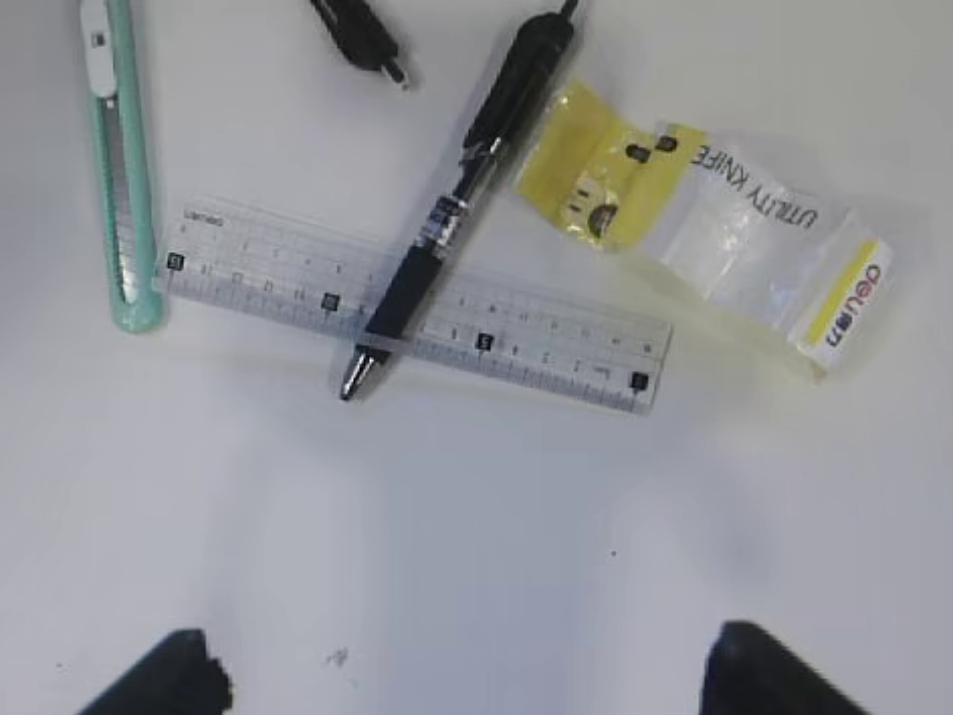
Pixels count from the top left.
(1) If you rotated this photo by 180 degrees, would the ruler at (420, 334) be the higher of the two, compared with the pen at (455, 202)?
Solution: yes
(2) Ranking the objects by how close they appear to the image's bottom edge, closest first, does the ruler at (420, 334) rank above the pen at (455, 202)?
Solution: yes
